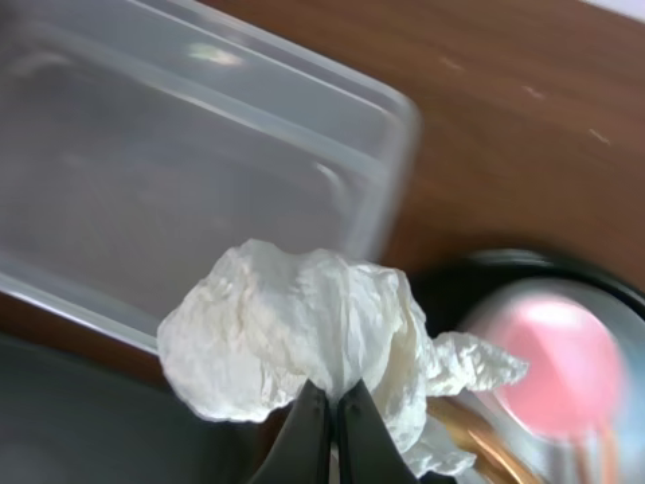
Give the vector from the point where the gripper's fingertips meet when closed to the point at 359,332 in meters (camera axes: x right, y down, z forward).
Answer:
(0.006, -0.012, 0.010)

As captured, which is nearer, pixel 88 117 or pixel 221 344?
pixel 221 344

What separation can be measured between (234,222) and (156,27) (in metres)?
0.14

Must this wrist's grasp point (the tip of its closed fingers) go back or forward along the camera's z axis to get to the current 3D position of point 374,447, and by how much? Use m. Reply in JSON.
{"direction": "back", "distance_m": 0.032}

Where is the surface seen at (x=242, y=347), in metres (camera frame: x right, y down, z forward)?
(-0.020, 0.027, 0.112)

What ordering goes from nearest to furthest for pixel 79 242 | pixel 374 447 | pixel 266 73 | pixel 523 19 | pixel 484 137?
pixel 374 447 → pixel 266 73 → pixel 79 242 → pixel 484 137 → pixel 523 19

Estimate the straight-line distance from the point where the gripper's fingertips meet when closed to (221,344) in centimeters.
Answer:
3.6

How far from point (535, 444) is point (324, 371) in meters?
0.29

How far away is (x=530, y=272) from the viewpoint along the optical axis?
1.097 ft

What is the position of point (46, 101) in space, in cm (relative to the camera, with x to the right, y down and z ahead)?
(-21.8, -11.1, 35.1)

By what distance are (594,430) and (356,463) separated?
231mm

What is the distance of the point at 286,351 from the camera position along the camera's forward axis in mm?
104

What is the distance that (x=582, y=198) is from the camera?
0.37 metres

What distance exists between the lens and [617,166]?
0.38 m

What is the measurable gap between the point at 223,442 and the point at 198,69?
0.880 feet

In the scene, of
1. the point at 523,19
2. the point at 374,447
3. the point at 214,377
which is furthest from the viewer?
the point at 523,19

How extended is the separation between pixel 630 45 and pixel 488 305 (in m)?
0.32

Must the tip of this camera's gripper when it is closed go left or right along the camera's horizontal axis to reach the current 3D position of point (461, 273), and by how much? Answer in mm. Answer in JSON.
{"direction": "right", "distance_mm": 105}

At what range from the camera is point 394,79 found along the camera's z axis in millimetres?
384

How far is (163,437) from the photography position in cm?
29.4

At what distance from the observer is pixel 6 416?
290mm

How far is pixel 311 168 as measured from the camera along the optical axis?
35.1 centimetres

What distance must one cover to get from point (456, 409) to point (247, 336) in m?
0.21

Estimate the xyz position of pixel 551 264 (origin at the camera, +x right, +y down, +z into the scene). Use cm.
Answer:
(17.8, 1.7, 33.0)

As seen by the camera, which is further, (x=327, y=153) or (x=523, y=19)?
(x=523, y=19)

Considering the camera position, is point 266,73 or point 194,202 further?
point 194,202

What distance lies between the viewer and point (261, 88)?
1.034ft
